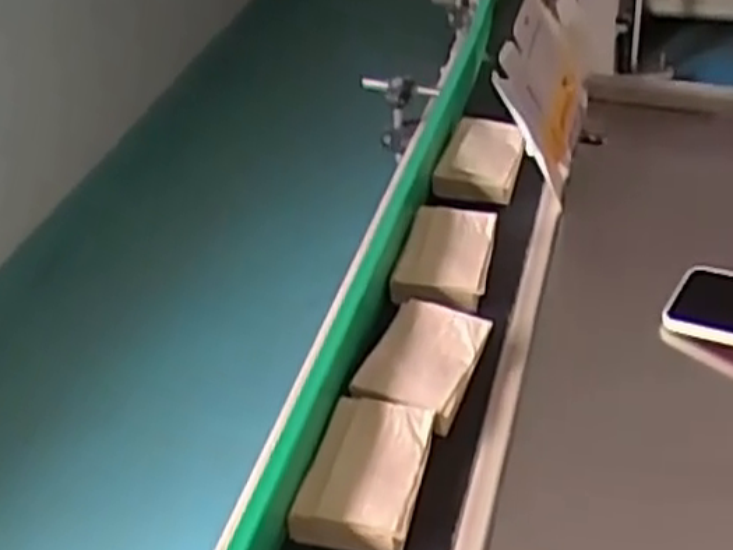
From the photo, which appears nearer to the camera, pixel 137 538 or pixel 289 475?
pixel 289 475

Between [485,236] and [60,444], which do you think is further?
[60,444]

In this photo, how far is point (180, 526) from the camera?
6.129ft

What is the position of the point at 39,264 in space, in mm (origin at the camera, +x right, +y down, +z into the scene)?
(-512, -17, 1567)

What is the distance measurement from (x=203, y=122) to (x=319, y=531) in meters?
0.917

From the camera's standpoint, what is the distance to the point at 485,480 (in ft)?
2.159

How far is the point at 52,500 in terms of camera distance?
1.729 metres

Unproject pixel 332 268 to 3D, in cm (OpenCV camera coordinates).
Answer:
(-5.7, -1.1, 169.3)

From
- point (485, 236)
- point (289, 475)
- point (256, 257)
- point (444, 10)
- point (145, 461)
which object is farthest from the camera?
point (145, 461)

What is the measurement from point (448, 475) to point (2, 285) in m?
1.086

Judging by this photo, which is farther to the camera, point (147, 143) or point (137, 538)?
point (137, 538)

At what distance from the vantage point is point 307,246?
64.48 inches

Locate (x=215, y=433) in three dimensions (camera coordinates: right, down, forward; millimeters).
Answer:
(-280, 296, 1846)

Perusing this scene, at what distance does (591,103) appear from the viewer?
108.5 cm

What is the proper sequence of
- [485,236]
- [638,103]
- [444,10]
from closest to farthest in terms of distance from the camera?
1. [485,236]
2. [638,103]
3. [444,10]

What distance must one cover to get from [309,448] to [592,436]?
32.3 centimetres

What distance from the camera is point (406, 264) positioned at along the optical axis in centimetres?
81.5

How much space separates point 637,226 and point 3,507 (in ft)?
3.779

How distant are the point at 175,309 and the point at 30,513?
431 millimetres

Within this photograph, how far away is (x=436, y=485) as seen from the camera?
654mm

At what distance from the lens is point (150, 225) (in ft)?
5.072

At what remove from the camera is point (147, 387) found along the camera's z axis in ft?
5.694

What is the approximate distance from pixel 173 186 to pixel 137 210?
0.071 meters
